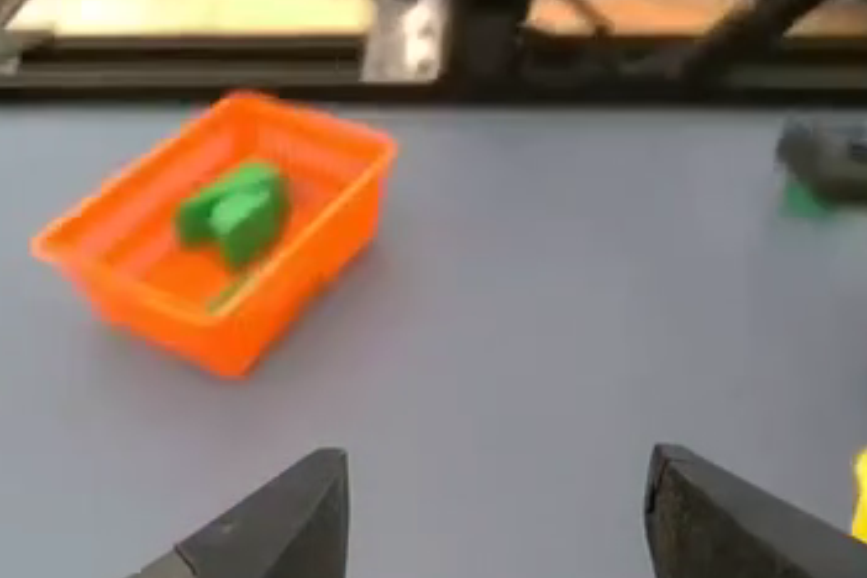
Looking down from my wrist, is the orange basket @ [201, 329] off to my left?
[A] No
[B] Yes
B
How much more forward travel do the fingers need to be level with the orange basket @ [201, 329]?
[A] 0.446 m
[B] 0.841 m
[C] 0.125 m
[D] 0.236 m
D
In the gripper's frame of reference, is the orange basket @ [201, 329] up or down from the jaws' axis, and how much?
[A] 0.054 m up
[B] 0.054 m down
B
